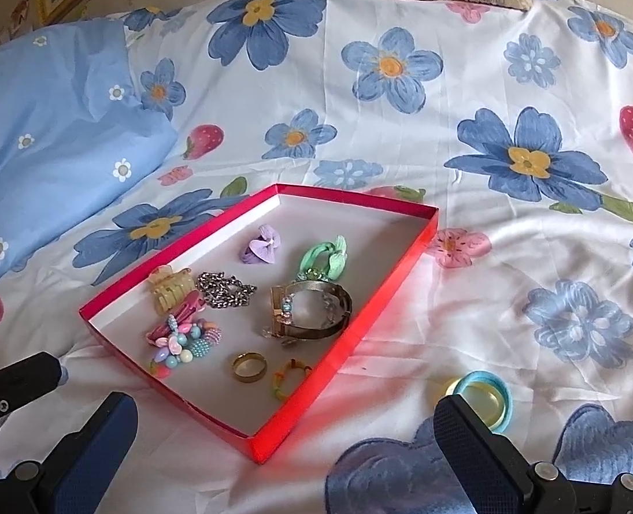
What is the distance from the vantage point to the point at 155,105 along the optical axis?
0.790 m

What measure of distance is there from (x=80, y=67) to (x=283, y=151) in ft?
2.111

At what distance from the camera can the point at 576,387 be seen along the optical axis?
6.58 inches

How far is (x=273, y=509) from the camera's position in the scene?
127 mm

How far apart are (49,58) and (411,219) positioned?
0.976 m

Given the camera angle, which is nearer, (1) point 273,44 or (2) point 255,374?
(2) point 255,374

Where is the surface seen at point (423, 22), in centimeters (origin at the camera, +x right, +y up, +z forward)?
(20.5, 43.4, 52.9)

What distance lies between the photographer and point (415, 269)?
0.316m

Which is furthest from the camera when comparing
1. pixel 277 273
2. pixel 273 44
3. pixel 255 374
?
pixel 273 44

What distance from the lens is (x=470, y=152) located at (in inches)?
21.78

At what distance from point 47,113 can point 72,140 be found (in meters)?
0.142

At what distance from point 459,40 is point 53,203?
820 millimetres

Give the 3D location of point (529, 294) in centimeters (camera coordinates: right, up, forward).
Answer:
(18.0, -2.7, 26.1)

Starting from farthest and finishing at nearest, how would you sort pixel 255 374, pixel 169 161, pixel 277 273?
pixel 169 161 > pixel 277 273 > pixel 255 374

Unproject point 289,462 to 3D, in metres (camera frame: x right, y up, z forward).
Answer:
(-0.012, -0.101, 0.154)

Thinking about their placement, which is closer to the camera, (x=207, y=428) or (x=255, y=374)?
(x=207, y=428)

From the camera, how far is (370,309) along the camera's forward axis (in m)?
0.231

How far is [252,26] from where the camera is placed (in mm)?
619

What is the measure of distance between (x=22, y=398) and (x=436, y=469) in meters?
0.185

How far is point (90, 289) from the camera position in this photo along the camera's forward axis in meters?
0.382

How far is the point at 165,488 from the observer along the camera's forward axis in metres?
0.138

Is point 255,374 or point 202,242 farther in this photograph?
point 202,242

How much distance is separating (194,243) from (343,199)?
0.566 ft
